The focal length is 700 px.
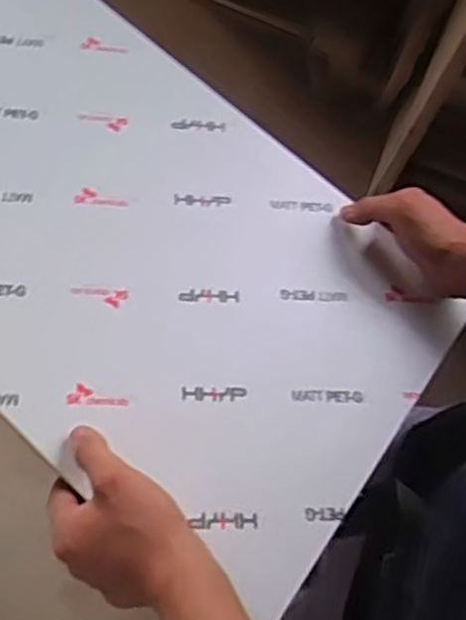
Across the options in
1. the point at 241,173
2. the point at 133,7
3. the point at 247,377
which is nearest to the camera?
the point at 247,377

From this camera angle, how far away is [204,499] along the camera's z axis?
20.06 inches

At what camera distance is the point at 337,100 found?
1.927 meters

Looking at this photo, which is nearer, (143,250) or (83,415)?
(83,415)

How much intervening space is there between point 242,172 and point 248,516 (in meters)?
0.269

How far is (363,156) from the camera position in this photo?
199.3 centimetres

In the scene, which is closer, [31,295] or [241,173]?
[31,295]

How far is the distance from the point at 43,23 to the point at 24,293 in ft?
0.840

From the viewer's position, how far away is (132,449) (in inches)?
19.87

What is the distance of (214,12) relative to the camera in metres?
1.891

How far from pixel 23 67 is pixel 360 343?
1.185 ft

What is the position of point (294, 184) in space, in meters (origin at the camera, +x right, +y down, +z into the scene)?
(0.053, -0.110, 0.614)

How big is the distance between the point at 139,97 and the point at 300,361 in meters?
0.259

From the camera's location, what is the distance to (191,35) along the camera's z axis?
1.931 meters

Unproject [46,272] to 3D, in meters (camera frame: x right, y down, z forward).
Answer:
(-0.140, -0.028, 0.519)

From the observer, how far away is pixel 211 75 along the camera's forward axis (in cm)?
198.3

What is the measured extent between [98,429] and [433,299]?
0.294 metres

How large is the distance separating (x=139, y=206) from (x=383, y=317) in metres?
0.214

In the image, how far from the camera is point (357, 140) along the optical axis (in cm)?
197.4

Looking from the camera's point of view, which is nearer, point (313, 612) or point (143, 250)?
point (143, 250)

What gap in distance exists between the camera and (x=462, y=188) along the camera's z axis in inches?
64.43

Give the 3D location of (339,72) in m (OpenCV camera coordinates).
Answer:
(0.292, -0.644, 1.883)

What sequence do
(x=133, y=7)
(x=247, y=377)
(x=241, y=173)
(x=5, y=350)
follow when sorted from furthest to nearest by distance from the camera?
1. (x=133, y=7)
2. (x=241, y=173)
3. (x=247, y=377)
4. (x=5, y=350)
